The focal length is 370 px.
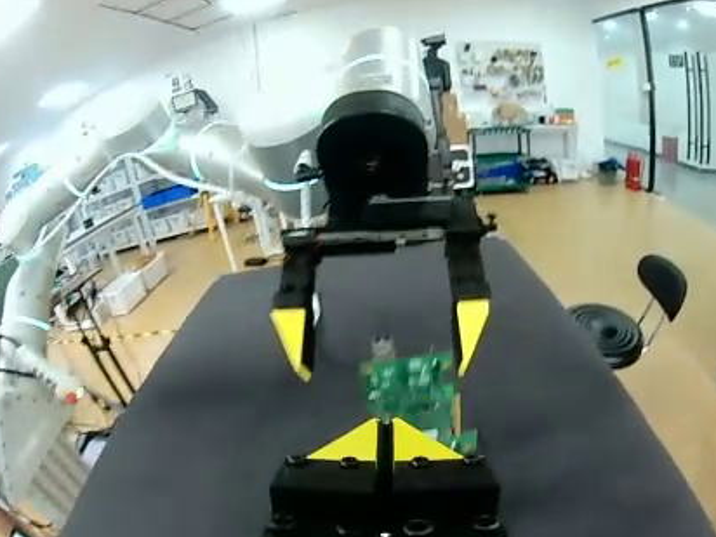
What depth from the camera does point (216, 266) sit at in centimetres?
316.9

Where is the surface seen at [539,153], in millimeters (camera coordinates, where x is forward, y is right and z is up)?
(3849, 2124, 1411)

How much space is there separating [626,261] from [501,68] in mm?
2766

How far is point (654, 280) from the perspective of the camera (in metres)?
0.863

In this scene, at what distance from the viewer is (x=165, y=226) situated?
4.341m

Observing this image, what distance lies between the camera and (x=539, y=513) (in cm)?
23.3

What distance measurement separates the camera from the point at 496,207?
3.218 meters

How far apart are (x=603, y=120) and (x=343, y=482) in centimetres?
511.8

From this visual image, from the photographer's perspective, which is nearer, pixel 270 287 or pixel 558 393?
pixel 558 393

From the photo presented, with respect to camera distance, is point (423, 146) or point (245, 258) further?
point (245, 258)

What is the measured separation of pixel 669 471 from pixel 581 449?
0.102 meters

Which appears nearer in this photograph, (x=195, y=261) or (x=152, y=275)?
(x=152, y=275)

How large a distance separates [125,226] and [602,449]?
5310 millimetres

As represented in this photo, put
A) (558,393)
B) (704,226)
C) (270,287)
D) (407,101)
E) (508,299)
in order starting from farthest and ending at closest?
(704,226) → (270,287) → (508,299) → (558,393) → (407,101)

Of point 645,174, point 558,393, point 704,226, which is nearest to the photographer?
point 558,393

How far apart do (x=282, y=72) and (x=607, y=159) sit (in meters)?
4.089

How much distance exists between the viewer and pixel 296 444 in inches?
14.45

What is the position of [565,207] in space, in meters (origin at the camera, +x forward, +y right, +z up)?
(2.971, 1.896, 0.593)

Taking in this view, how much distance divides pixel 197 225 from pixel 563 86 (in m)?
4.783

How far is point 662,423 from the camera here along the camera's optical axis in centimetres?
89.1

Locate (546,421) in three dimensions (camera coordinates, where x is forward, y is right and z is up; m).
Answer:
(0.323, 0.195, -0.160)

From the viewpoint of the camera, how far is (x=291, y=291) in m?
0.223

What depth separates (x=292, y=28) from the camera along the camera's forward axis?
3456mm
